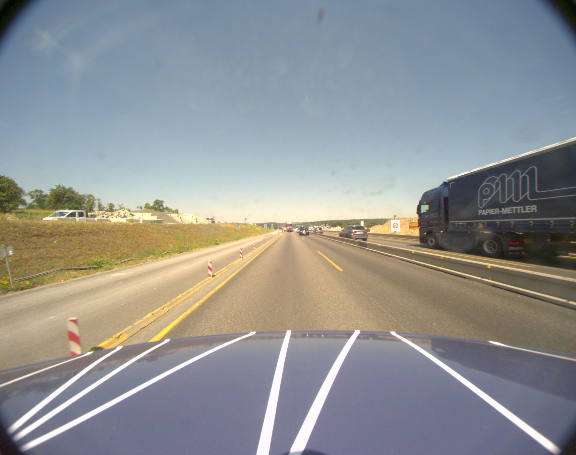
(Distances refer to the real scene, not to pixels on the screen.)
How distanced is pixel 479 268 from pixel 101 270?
1582cm

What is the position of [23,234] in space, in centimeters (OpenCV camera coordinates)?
(-1348, 22, 1028)

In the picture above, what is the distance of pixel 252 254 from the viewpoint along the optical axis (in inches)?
502

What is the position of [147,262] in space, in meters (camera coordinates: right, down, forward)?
(-8.17, 1.92, 11.70)

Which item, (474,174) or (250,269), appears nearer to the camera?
(250,269)

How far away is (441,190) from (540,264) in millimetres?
5443

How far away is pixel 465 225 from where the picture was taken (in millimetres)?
9830

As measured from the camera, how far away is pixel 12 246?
932 cm

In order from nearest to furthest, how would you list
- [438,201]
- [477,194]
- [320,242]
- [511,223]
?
1. [511,223]
2. [477,194]
3. [438,201]
4. [320,242]

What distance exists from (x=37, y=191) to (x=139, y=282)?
384 ft

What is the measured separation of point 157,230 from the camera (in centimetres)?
2076

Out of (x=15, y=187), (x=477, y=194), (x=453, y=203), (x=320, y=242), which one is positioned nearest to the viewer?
(x=477, y=194)

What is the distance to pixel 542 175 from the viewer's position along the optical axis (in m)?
6.82

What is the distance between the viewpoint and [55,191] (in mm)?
69183

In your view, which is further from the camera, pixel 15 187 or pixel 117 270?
pixel 15 187

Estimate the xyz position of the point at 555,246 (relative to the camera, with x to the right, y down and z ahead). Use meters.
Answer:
(9.34, 0.58, 7.08)

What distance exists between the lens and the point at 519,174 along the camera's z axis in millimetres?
7514

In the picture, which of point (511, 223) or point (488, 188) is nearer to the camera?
point (511, 223)

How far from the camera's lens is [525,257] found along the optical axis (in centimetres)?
745

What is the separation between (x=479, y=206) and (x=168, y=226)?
2708 centimetres

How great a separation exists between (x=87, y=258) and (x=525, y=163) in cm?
2075

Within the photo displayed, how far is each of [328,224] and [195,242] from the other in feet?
184

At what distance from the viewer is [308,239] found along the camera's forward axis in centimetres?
2700
